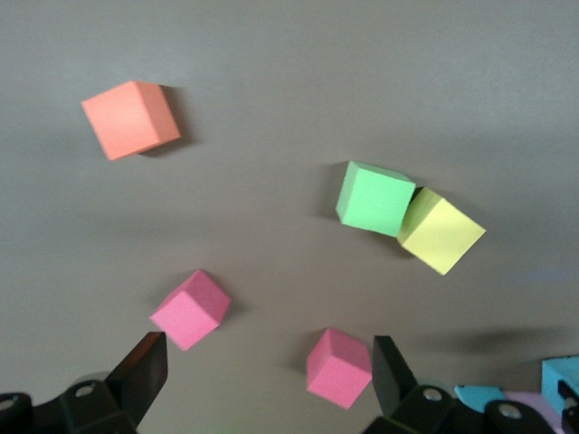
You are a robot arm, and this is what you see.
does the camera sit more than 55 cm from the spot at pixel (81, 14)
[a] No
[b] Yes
[a]
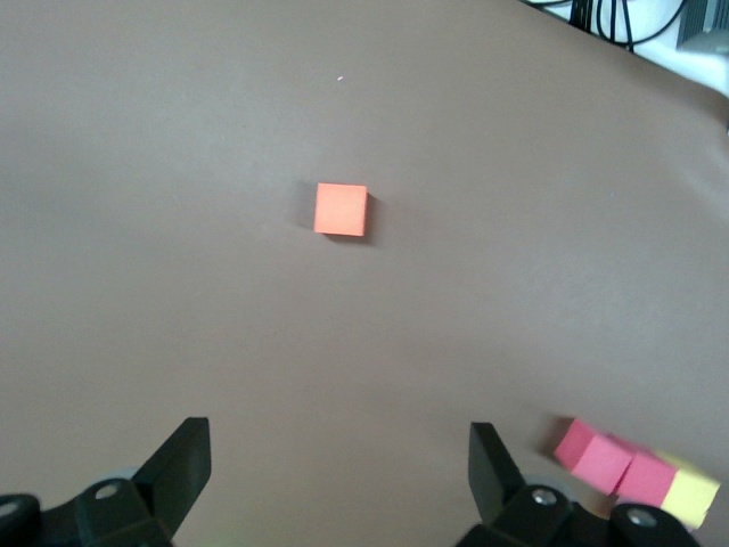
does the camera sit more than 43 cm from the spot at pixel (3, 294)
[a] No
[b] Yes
[b]
